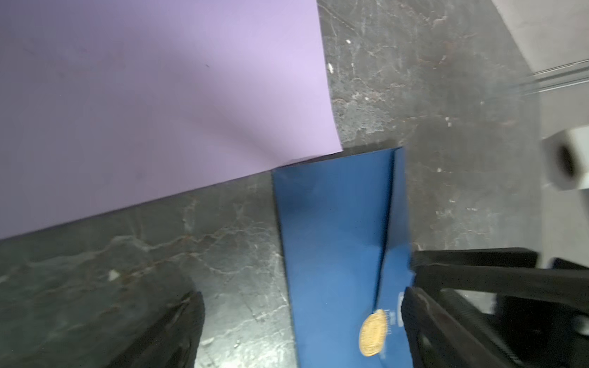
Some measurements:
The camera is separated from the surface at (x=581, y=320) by 0.093 m.
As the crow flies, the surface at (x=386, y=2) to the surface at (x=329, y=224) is 0.166 m.
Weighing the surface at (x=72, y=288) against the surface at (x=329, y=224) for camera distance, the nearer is the surface at (x=72, y=288).
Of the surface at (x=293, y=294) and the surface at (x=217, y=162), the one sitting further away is the surface at (x=293, y=294).
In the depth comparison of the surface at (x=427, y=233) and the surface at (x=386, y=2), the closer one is the surface at (x=386, y=2).
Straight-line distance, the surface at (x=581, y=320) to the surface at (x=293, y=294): 0.121 m.
